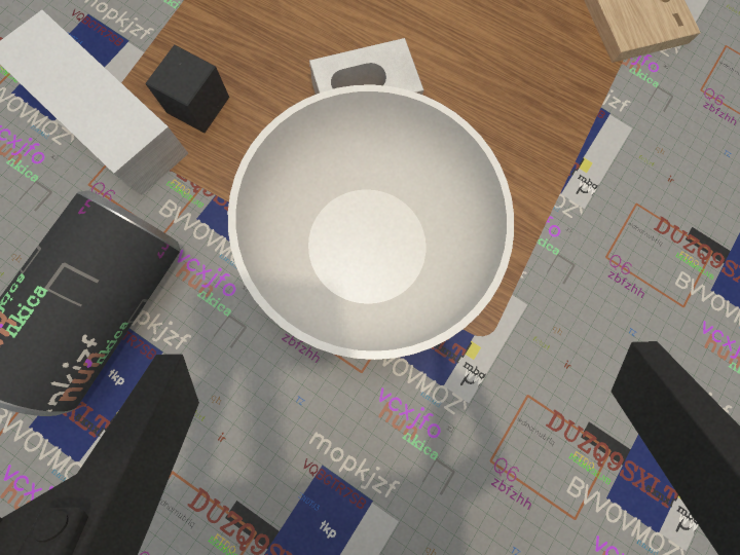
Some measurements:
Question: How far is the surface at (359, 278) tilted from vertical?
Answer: 90°.

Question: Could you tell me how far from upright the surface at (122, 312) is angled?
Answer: 14°.

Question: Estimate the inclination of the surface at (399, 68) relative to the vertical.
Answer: 90°.

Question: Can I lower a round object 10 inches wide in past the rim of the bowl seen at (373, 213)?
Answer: No.

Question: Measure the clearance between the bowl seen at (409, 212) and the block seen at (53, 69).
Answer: 3 inches.

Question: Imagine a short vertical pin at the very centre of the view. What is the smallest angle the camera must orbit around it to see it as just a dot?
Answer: 11°.

